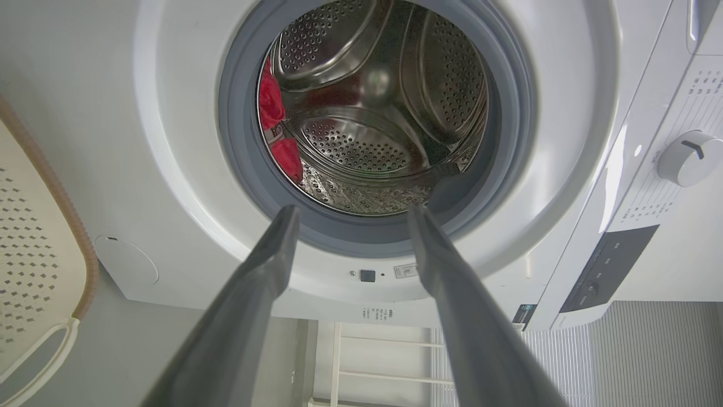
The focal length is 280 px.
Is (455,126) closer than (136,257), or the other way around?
(136,257)

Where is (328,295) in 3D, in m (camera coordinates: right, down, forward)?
(-0.048, 0.157, 0.438)

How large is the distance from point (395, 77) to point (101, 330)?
2.507 ft

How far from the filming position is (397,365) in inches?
82.31

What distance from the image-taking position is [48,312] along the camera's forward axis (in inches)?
12.27

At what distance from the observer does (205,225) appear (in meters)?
0.390

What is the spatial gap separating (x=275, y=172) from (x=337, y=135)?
324mm

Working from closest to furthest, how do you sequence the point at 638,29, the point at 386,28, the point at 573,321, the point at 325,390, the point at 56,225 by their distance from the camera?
the point at 638,29, the point at 56,225, the point at 573,321, the point at 386,28, the point at 325,390

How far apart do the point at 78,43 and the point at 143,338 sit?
0.582 meters

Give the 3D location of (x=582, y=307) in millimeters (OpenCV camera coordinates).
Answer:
(337, 168, 408)

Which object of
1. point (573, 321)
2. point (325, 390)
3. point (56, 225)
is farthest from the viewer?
point (325, 390)

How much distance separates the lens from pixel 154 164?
0.341 metres

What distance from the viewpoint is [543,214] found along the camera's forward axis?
1.099ft

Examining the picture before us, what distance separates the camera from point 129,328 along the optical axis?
54.8 cm

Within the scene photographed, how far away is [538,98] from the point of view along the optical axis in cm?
27.8

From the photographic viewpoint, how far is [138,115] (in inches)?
12.14

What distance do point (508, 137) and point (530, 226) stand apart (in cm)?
12.6

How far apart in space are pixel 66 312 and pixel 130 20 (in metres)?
0.342

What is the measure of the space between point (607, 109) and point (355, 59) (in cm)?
47.6

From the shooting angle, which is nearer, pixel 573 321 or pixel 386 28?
pixel 573 321

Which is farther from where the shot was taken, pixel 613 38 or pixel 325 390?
pixel 325 390

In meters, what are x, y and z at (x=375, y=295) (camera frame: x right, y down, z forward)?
(0.026, 0.156, 0.437)

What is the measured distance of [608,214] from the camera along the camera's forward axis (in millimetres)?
321
